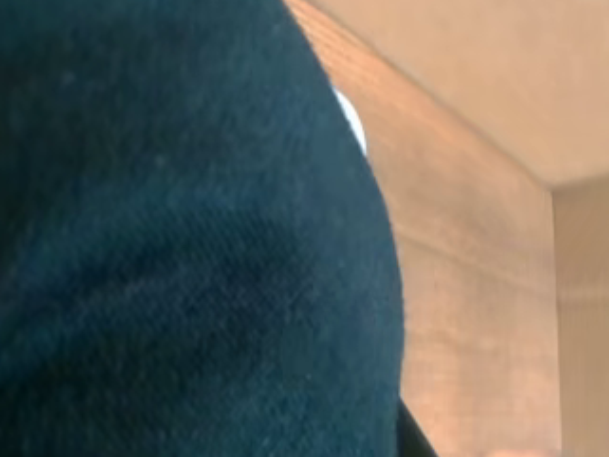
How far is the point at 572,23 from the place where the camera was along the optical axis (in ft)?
1.77

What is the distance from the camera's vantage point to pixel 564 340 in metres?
0.90

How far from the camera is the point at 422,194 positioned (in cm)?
63.7

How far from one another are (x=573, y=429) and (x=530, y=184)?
0.35 meters

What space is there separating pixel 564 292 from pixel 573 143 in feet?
0.80

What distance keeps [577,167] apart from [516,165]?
98 mm

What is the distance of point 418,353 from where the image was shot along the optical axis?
598 mm

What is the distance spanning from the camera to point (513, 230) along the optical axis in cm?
81.6

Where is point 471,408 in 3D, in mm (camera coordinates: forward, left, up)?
(672, -180, -192)

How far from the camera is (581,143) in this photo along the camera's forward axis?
2.589ft

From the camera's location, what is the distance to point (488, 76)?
0.64 metres

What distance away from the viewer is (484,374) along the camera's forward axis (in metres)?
0.70

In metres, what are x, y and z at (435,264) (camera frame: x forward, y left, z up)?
(0.642, -0.136, -0.036)

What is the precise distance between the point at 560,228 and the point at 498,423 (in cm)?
35.6

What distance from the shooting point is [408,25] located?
1.824 ft

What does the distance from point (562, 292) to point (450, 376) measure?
365 millimetres

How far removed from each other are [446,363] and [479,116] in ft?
0.96

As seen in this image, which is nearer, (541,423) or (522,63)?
(522,63)

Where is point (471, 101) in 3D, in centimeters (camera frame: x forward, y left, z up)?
(69.1, -19.0, 14.5)
